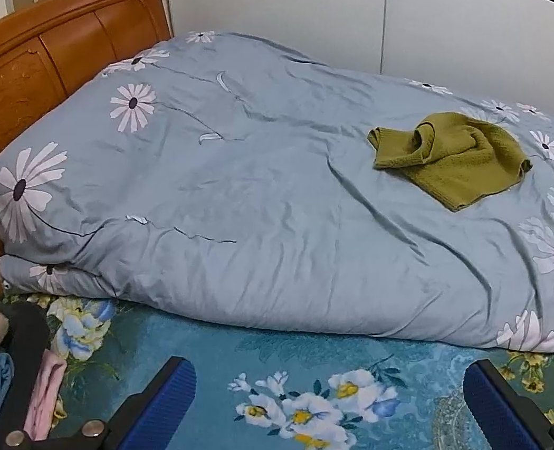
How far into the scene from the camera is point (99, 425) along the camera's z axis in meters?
0.068

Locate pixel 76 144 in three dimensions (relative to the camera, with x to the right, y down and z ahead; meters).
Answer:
(-0.480, -0.199, 0.646)

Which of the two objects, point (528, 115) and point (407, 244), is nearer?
point (407, 244)

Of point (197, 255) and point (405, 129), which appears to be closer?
point (197, 255)

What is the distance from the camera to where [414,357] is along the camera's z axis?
1.409 feet

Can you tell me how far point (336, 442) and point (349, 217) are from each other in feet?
1.346

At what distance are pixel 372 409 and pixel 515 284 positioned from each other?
32.2cm

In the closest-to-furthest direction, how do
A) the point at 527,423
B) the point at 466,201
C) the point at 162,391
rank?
the point at 527,423
the point at 162,391
the point at 466,201

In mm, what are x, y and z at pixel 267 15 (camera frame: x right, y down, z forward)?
(-88, -1041, 1363)

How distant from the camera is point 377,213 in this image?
609 millimetres

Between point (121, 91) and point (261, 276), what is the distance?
0.665 m

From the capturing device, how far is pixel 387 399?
393mm

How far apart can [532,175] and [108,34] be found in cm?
144.5

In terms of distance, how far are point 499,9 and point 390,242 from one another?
4.612 ft

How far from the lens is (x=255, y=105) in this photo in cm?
100.7

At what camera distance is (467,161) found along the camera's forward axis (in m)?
0.710

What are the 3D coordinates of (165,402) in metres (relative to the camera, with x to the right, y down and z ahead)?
(-0.038, 0.055, 0.088)

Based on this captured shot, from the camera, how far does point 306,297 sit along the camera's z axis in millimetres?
493

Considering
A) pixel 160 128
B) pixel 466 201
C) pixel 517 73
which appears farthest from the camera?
pixel 517 73

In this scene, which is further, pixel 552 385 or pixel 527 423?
pixel 552 385

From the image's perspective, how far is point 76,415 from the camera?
420 mm

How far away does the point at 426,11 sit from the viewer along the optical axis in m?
1.148

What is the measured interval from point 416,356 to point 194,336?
0.365 meters
